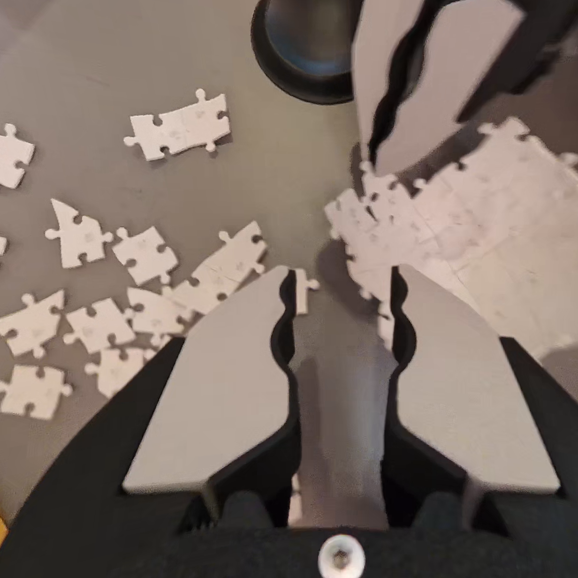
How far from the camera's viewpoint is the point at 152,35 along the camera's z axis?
10.09 inches

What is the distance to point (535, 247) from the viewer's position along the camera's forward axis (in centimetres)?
17.8

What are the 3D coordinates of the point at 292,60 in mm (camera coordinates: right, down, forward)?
(6, -137, 234)

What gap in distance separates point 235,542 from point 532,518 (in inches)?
1.71

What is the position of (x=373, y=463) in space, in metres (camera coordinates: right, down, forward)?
(0.053, 0.104, 0.217)

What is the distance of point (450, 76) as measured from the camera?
139mm

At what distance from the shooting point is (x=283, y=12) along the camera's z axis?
23.7cm

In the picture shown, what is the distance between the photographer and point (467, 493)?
0.188 ft

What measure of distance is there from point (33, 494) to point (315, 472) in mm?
180

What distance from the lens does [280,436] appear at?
0.070m

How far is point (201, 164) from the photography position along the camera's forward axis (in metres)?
0.245

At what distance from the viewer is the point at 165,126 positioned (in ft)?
0.808

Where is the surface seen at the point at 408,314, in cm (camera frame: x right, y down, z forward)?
(3.3, 0.7, 9.6)

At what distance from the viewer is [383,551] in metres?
0.047
